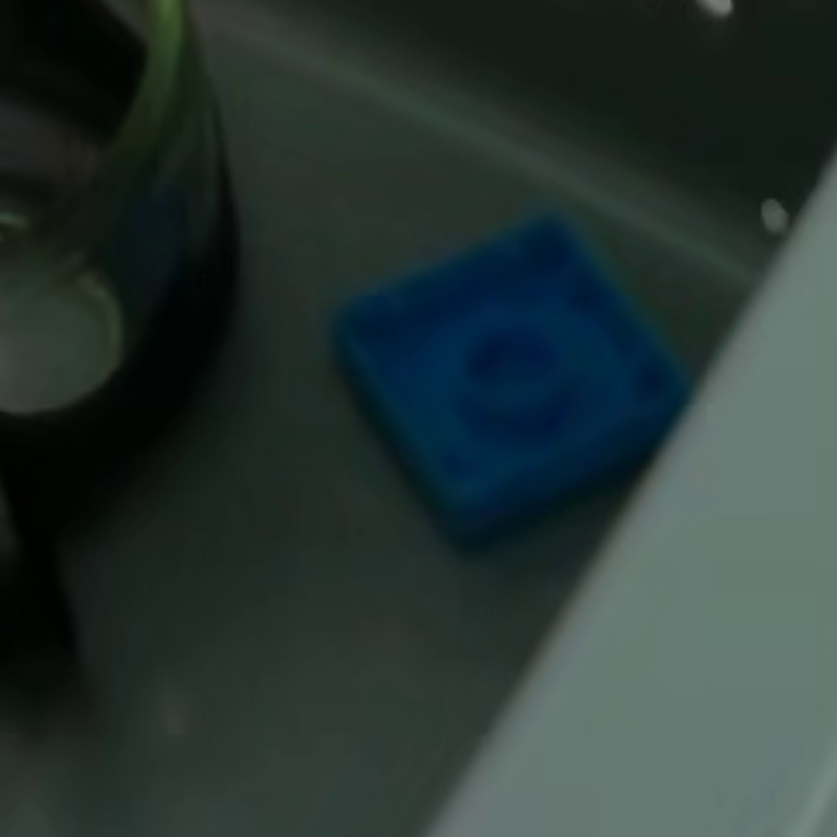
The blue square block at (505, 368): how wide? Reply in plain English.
From the image, the width of the blue square block at (505, 368) is estimated at 3.3 centimetres.

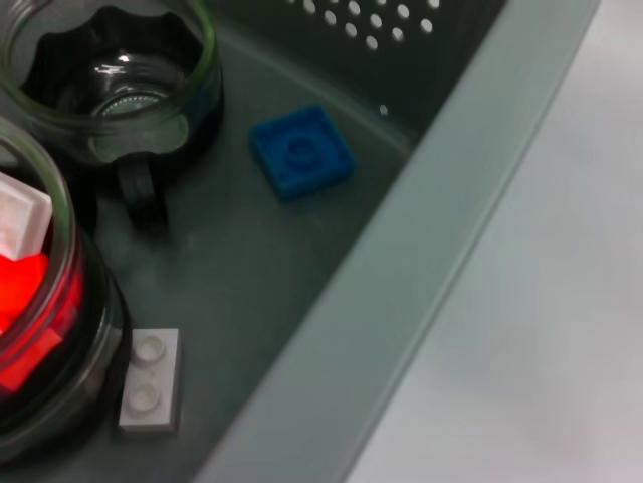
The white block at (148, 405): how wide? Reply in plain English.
From the image, the width of the white block at (148, 405) is estimated at 1.6 centimetres.

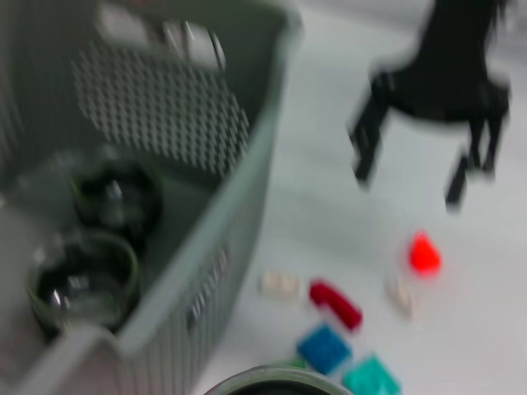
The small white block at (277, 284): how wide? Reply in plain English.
From the image, the width of the small white block at (277, 284) is estimated at 2.1 centimetres.

